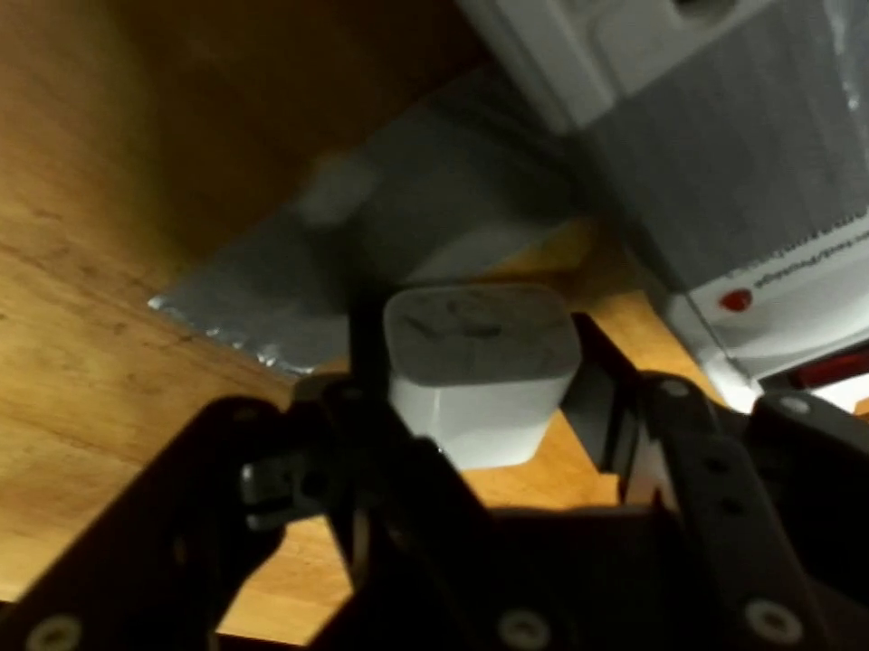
Ignore everything else; how wide is the charging adaptor, in centimetres? Write numbers in words.
Four centimetres

I want to know how far the charging adaptor is from the camera. Answer in centimetres. Write numbers in words.
Fifteen centimetres

